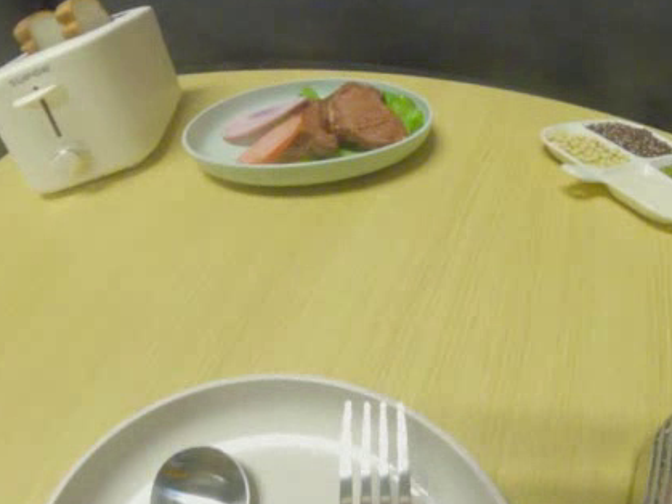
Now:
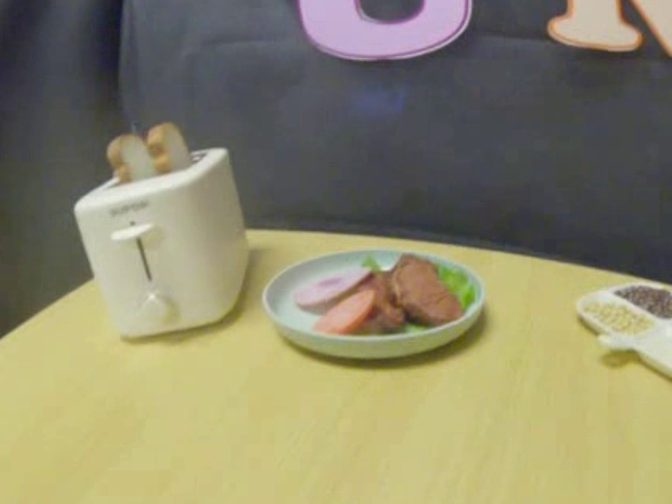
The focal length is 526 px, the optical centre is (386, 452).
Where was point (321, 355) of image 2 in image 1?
[243, 186]
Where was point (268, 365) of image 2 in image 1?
[187, 201]
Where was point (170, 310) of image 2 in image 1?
[83, 161]
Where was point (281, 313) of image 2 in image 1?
[203, 149]
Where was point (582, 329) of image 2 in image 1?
[545, 158]
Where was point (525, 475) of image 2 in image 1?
[460, 314]
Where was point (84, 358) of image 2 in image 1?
[3, 224]
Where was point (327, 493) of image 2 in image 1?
[235, 338]
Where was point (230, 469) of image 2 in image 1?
[135, 319]
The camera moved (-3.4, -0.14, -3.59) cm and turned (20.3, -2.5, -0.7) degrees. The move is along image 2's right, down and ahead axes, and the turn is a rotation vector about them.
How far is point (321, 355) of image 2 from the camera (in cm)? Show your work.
Same point in image 1: (243, 186)
Lens distortion: too large to triangulate
Depth by eye ≈ 43.6 cm
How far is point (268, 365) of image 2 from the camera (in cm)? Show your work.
Same point in image 1: (187, 201)
Lens distortion: too large to triangulate
Depth by eye ≈ 42.8 cm
